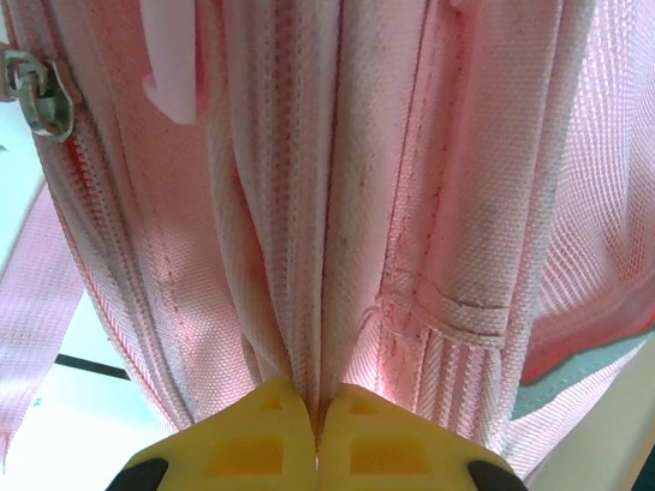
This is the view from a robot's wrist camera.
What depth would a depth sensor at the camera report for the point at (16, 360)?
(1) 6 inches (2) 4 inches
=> (1) 6 inches
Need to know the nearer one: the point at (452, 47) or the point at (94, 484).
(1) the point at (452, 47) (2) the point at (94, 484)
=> (1) the point at (452, 47)
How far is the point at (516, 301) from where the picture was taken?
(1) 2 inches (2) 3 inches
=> (2) 3 inches
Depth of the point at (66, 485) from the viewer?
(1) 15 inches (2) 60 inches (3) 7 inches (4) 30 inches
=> (3) 7 inches
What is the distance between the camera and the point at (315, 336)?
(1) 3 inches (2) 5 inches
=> (1) 3 inches
